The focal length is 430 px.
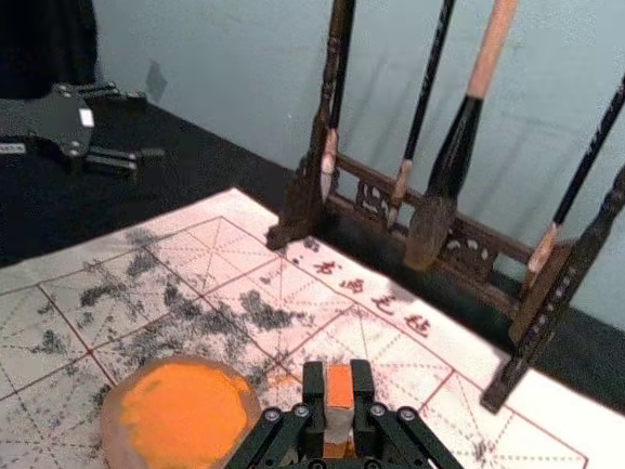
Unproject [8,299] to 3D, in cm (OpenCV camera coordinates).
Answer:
(-25.0, 5.4, 34.9)

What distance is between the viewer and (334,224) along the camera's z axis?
0.496m

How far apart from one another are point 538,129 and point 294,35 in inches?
12.39

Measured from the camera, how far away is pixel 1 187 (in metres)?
0.489

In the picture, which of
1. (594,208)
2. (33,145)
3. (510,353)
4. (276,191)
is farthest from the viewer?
(276,191)

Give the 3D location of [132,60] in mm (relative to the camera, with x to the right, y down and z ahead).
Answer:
(-335, -325, 794)

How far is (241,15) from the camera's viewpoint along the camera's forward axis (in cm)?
58.4

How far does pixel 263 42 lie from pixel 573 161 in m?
0.406

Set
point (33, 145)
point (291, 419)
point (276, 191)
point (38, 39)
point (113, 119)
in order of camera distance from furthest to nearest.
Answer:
point (38, 39)
point (113, 119)
point (276, 191)
point (33, 145)
point (291, 419)

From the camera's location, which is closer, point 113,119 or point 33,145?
point 33,145

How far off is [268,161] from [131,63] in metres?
0.387

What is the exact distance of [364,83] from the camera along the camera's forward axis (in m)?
0.499

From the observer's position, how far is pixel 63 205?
0.476 metres

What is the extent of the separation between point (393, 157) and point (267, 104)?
0.697 feet

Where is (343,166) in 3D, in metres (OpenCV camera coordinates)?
(0.030, -0.065, 0.407)

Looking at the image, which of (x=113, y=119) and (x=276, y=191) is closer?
(x=276, y=191)

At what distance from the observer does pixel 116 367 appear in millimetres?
307

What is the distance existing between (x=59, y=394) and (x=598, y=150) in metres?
0.375

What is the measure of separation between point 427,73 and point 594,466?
29.1 cm

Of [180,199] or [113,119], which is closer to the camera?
[180,199]

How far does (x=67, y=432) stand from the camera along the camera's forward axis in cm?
26.4

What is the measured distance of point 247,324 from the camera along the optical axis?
14.05 inches

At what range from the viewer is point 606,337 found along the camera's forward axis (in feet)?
1.266
